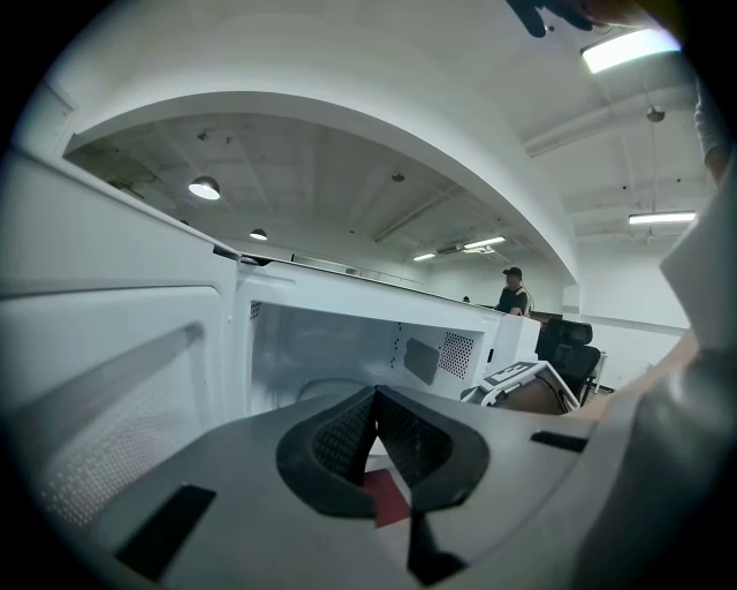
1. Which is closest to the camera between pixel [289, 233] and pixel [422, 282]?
That would be pixel [289, 233].
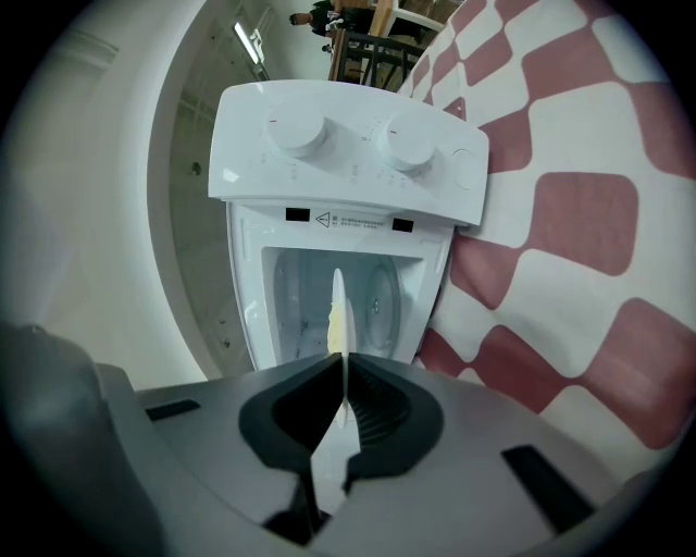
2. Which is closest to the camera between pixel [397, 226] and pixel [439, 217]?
That would be pixel [439, 217].
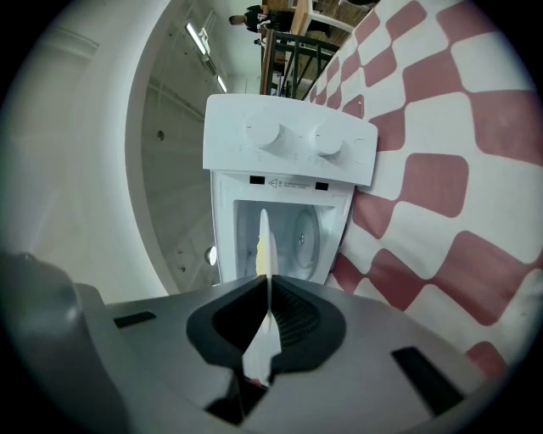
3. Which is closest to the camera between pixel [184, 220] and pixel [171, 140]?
That would be pixel [171, 140].
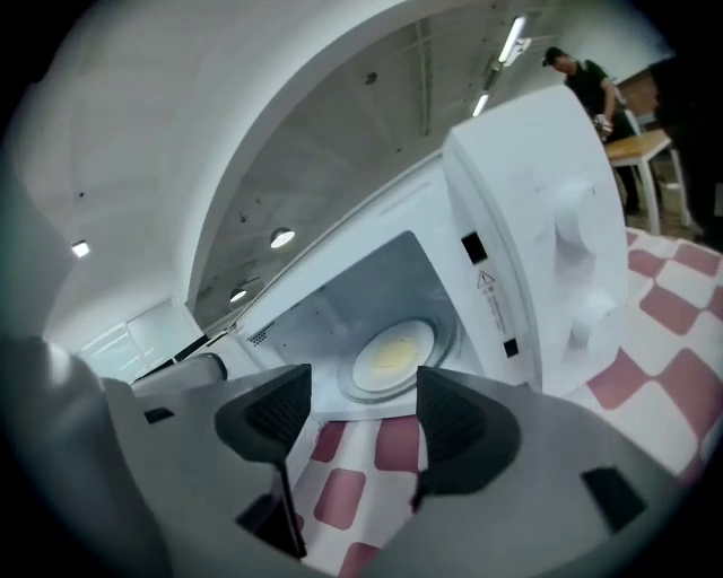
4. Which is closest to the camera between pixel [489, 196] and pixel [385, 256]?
That would be pixel [489, 196].
